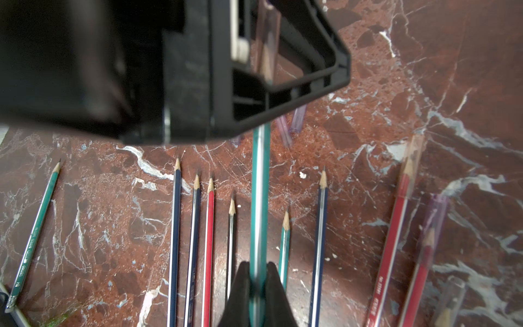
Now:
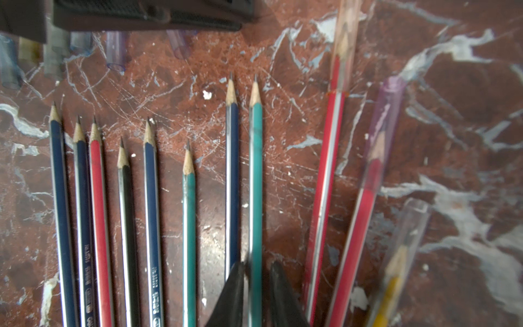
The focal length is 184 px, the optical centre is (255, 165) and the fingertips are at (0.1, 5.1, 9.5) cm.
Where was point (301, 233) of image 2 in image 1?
[370, 286]
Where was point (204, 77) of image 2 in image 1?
[301, 162]
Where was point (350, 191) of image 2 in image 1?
[408, 262]
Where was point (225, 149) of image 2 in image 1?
[315, 216]
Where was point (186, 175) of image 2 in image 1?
[286, 230]
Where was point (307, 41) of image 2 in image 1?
[379, 155]
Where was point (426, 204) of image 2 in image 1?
[463, 282]
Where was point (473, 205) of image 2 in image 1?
[494, 287]
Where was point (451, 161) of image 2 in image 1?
[479, 254]
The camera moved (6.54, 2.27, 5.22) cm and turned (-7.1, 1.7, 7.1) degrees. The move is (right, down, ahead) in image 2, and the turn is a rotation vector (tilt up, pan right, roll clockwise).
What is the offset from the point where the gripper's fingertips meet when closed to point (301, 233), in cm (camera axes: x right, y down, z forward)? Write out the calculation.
Match in image 1: (370, 286)
Lens distortion: small
With the camera's turn undone = (370, 286) rotated by (7.1, -1.7, -7.1) degrees = (367, 241)
Disparity in x = 367 - 301 = 66 px
Pixels from centre = 367 - 255 = 112 px
Depth = (focal length * move right - pixels from centre * move ahead) / disparity = (184 * 6.54 - 112 * 5.22) / 66 = (1203.36 - 584.64) / 66 = 618.72 / 66 = 9.4 cm
Right of the camera ~ 2.3 cm
Down from the camera ~ 3.2 cm
Offset = (right, down, depth) - fingertips = (2.3, 3.2, 9.4) - (0.1, 5.1, 9.5) = (2.2, -1.9, -0.1) cm
Between the fingers? maybe
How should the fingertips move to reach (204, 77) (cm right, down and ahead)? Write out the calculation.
Match in image 1: (301, 162)
Lens distortion: small
With the camera's turn undone = (301, 162) rotated by (7.1, -1.7, -7.1) degrees = (294, 134)
Disparity in x = 294 - 204 = 90 px
Pixels from centre = 294 - 255 = 39 px
Depth = (focal length * move right - pixels from centre * move ahead) / disparity = (184 * 6.54 - 39 * 5.22) / 90 = (1203.36 - 203.58) / 90 = 999.78 / 90 = 11.1 cm
Right of the camera ~ -3.1 cm
Down from the camera ~ -4.9 cm
Offset = (right, down, depth) - fingertips = (-3.1, -4.9, 11.1) - (0.1, 5.1, 9.5) = (-3.2, -10.0, 1.6) cm
Between the fingers? no
